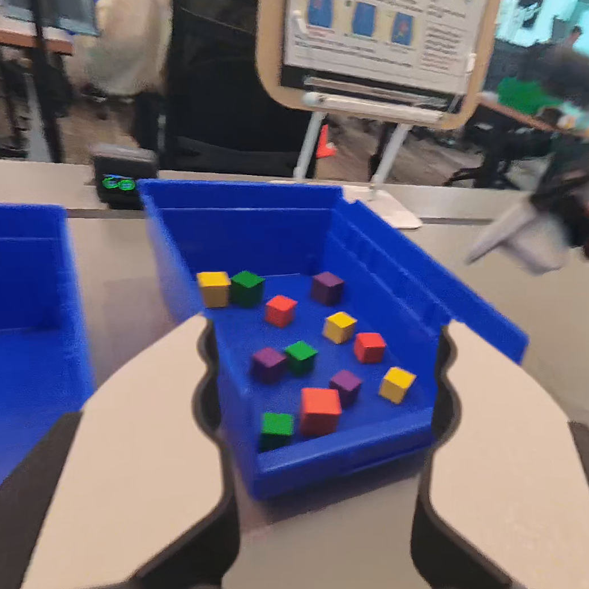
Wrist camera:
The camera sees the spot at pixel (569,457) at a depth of 7 cm.
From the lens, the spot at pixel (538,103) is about 245 cm away.
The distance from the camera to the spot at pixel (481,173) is 283 cm.
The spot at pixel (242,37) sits 126 cm from the camera.
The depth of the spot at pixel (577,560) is 6 cm.
